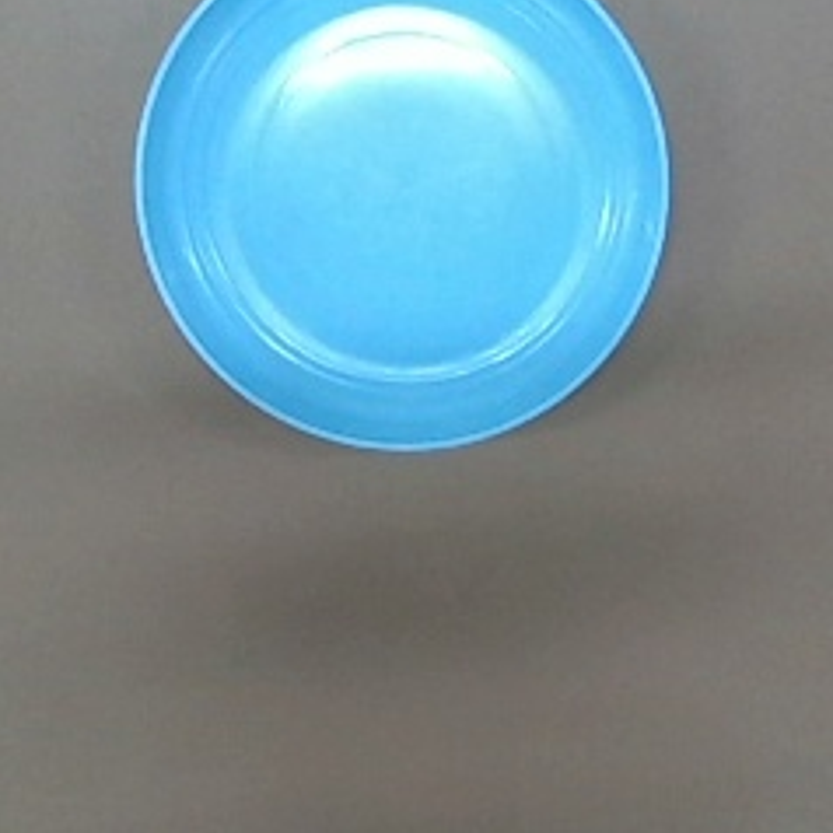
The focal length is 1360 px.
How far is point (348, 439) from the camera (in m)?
0.525
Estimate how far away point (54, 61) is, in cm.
51.0
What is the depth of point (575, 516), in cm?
55.8
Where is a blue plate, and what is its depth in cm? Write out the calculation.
Position in the image: (404, 166)
Opposite edges: (138, 183), (666, 183)
Size in pixels = 666 - 138 = 528 px
Real size: about 19.6 cm
Distance from the camera = focal length * real size / size in pixels = 1360 * 19.6 / 528 = 50.5 cm
